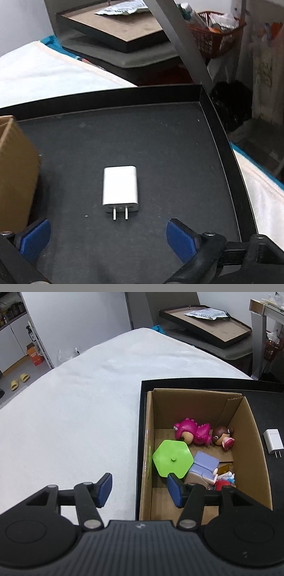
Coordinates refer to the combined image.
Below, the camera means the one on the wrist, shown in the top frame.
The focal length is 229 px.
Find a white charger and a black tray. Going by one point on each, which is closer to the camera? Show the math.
White charger: at (119, 187), depth ≈ 24.3 cm
Black tray: at (162, 135), depth ≈ 30.2 cm
Compare the depths: 24.3 < 30.2
Closer to the camera: white charger
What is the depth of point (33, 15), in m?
1.329
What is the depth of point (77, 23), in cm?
58.4
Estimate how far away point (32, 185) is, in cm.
24.6
